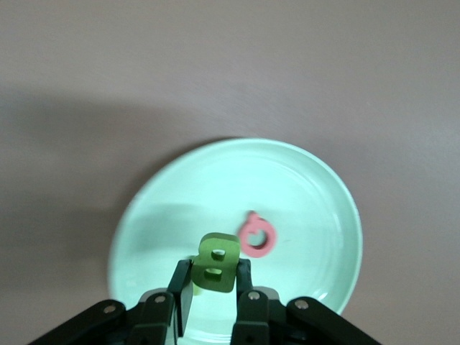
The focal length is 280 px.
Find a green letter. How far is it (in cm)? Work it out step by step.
Position in the image: (217, 262)
Edges: (210, 289), (220, 233)
Size in pixels = sqrt((220 - 210)**2 + (289 - 233)**2) = 57 px
True size ~ 3.0 cm
Distance from the camera = focal length * true size / size in pixels = 280 * 3.0 / 57 = 14.7 cm
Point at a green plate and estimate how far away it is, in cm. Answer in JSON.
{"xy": [302, 187], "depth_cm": 22.9}
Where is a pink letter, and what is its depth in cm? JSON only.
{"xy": [256, 234], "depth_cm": 23.0}
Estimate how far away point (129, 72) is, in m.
0.193
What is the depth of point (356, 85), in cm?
23.4
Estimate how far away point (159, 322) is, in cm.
9.6
